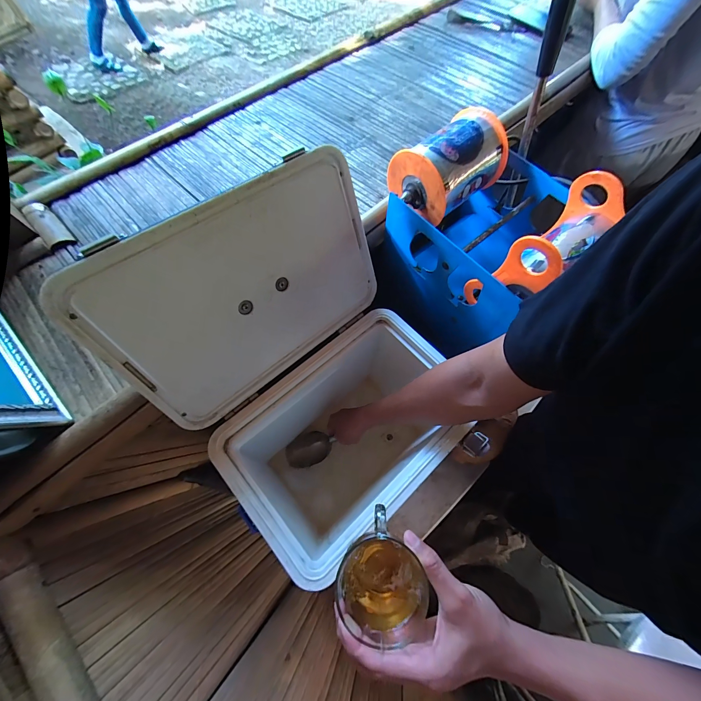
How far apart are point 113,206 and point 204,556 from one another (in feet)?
2.161

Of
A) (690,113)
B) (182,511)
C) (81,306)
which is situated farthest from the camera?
(690,113)

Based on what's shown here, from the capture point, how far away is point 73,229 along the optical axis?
0.530 meters

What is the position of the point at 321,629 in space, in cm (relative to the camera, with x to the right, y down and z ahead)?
(-5.8, 56.3, 60.8)

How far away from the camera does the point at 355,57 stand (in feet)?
2.469

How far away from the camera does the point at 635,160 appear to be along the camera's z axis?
83.8cm

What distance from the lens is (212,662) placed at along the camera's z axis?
43.0 cm

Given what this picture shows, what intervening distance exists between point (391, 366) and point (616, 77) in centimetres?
82.3

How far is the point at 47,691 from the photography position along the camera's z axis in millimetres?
296

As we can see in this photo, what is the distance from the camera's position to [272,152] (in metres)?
0.610

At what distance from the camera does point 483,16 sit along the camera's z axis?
83.9cm

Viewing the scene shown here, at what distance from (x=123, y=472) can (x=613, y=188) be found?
2.592ft

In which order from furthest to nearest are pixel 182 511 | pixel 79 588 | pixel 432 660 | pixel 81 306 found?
1. pixel 182 511
2. pixel 79 588
3. pixel 81 306
4. pixel 432 660

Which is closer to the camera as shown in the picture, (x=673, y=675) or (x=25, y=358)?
(x=673, y=675)

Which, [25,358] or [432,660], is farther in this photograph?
[25,358]

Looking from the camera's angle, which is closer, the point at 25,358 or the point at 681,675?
the point at 681,675

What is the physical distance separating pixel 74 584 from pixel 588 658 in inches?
22.37

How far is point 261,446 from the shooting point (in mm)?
648

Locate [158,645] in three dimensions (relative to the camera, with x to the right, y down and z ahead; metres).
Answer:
(-0.255, 0.391, 0.399)

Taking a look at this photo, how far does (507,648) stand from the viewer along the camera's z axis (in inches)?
9.94

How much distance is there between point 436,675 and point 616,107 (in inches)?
46.70

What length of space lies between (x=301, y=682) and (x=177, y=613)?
0.818ft

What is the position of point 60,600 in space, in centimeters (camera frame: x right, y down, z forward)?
(-34.7, 30.0, 36.0)
